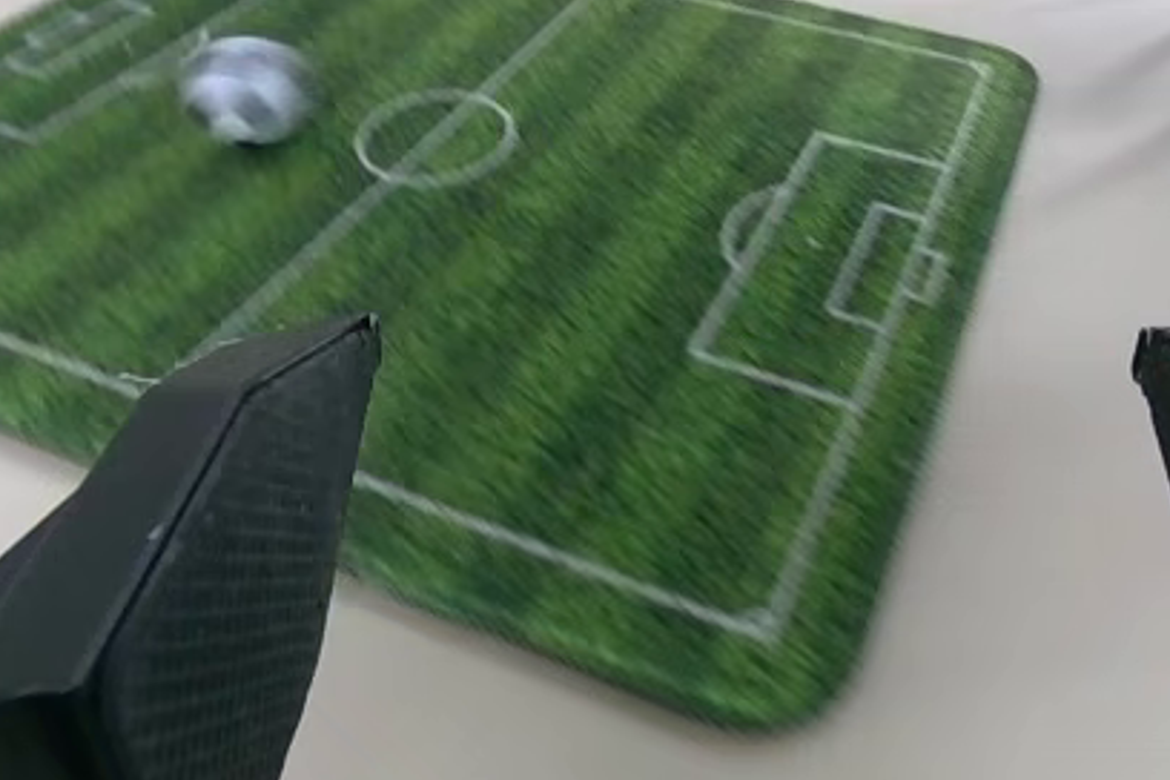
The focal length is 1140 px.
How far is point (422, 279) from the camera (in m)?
0.21
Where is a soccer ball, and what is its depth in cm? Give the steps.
Position in the image: (250, 93)
Opposite edges: (182, 91), (311, 91)
Size in the image = 311 − 182 = 129 px
Real size ≈ 2.5 cm
Depth = focal length × real size ÷ size in the image = 1140 × 2.5 ÷ 129 = 22.1 cm
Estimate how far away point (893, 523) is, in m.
0.17
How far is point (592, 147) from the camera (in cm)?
24.3
